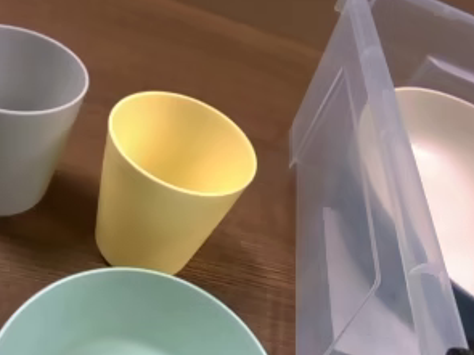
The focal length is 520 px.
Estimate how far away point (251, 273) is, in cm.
32.3
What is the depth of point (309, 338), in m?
0.280
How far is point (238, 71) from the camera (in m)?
0.511
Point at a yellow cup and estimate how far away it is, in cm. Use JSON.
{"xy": [180, 161], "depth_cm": 30.2}
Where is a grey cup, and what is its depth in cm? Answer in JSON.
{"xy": [8, 81], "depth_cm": 29.5}
